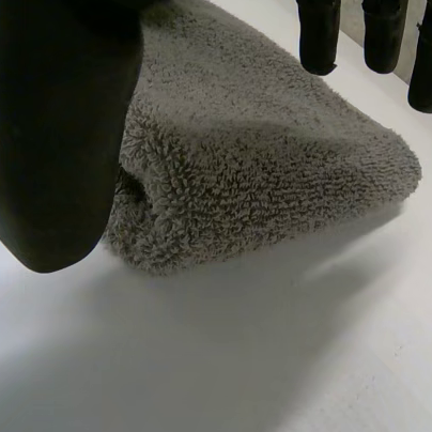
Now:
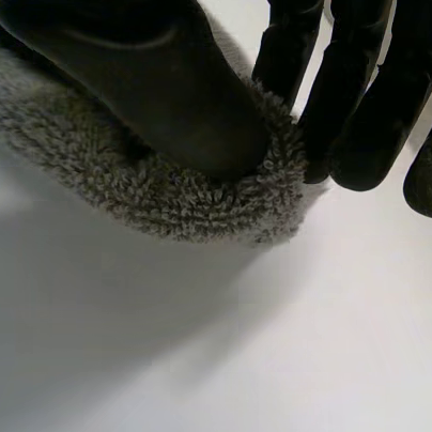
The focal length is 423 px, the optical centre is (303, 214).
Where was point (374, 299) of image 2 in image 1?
out of view
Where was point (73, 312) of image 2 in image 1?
out of view
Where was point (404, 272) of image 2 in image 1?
out of view
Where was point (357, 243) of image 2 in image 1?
out of view
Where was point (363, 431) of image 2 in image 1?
out of view
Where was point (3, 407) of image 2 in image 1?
out of view
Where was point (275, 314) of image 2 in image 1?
out of view
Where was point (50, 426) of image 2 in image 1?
out of view
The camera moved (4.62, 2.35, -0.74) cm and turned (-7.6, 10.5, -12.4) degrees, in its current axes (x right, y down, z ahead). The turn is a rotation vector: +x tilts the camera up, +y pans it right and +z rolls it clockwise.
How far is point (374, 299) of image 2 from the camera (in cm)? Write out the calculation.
Match in image 1: out of view, so can't triangulate
Depth by eye ≈ 46.5 cm
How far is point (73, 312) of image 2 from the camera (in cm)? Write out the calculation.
Match in image 1: out of view, so can't triangulate
Depth by eye ≈ 28.1 cm
